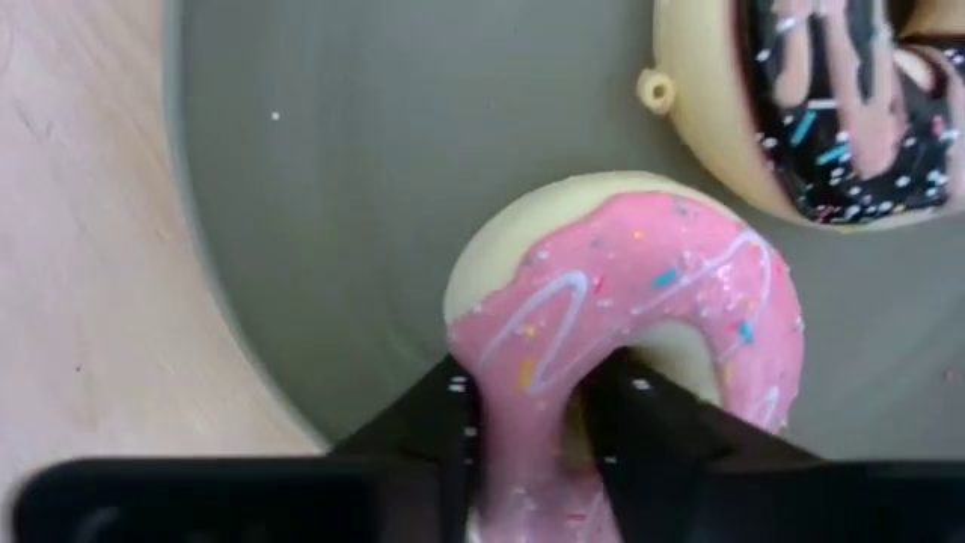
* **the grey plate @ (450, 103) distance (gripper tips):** 5.9 centimeters
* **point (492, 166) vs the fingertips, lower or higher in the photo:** higher
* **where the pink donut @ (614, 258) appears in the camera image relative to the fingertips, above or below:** above
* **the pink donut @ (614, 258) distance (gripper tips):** 3.8 centimeters
